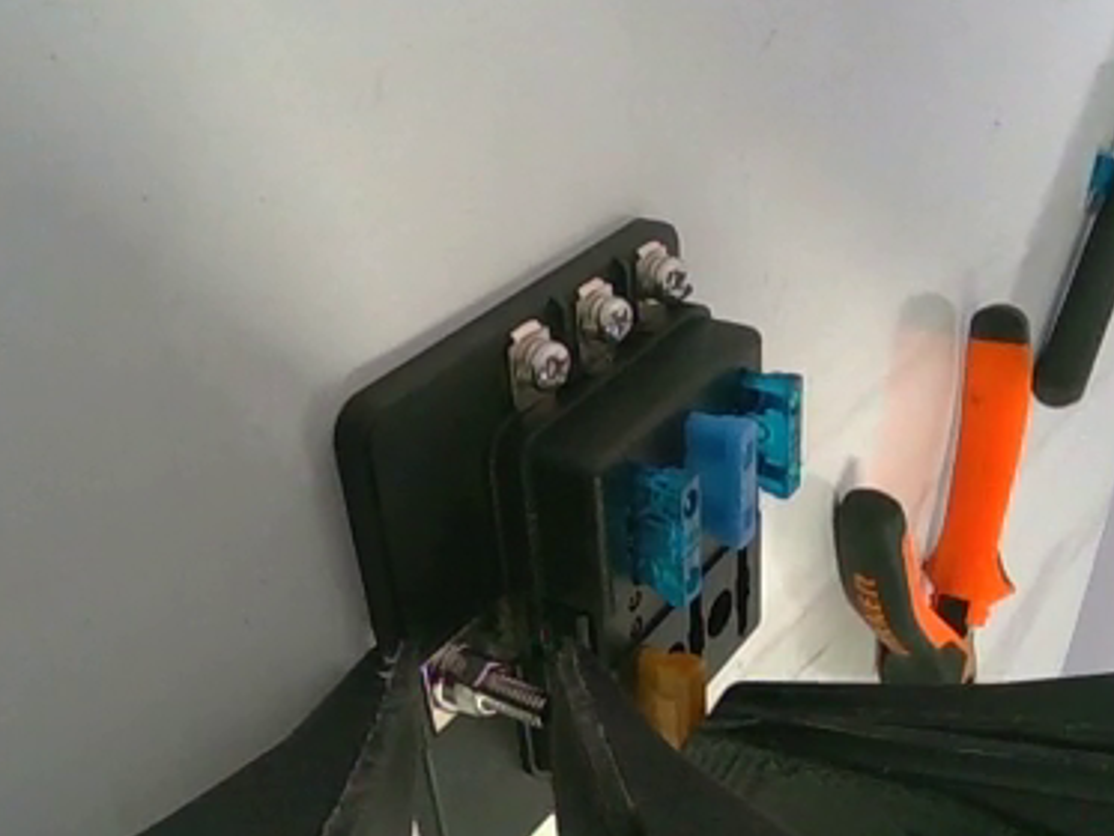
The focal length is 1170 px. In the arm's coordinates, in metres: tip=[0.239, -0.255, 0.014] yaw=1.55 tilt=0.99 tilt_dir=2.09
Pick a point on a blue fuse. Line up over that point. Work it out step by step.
Blue fuse: pixel (718, 443)
Spot straight below the gripper: (412, 646)
Error right in the picture ≈ 0.041 m
Error up in the picture ≈ 0.021 m
Picture right, in the arm's axes = (cos(yaw), sin(yaw)) = (cos(1.55), sin(1.55)) = (0.021, 1.000)
Picture up, in the arm's axes = (-sin(yaw), cos(yaw)) = (-1.000, 0.021)
Move = error right × picture right + error up × picture up = 0.041 × (0.021, 1.000) + 0.021 × (-1.000, 0.021) = (-0.020, 0.041) m
New position = tip + move = (0.239, -0.255) + (-0.020, 0.041) = (0.219, -0.214) m
Distance to move = √((-0.020)² + 0.041²) = 0.046 m
Lined up before moving (within 0.02 m)? 0.046 ≥ 0.02, so no
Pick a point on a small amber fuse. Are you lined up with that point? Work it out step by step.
Small amber fuse: pixel (673, 688)
Spot straight below the gripper: (412, 646)
Error right in the picture ≈ 0.029 m
Error up in the picture ≈ -0.011 m
Picture right, in the arm's axes = (cos(yaw), sin(yaw)) = (cos(1.55), sin(1.55)) = (0.021, 1.000)
Picture up, in the arm's axes = (-sin(yaw), cos(yaw)) = (-1.000, 0.021)
Move = error right × picture right + error up × picture up = 0.029 × (0.021, 1.000) + (-0.011) × (-1.000, 0.021) = (0.012, 0.029) m
New position = tip + move = (0.239, -0.255) + (0.012, 0.029) = (0.251, -0.226) m
Distance to move = √(0.012² + 0.029²) = 0.031 m
Lined up (within 0.02 m)? 0.031 ≥ 0.02, so no
